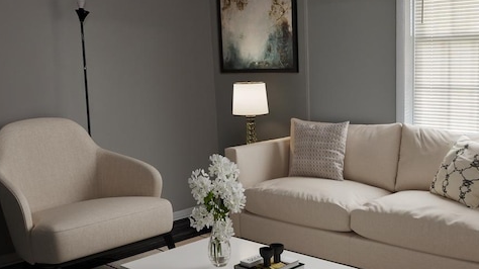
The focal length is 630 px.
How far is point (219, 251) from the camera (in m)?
3.012
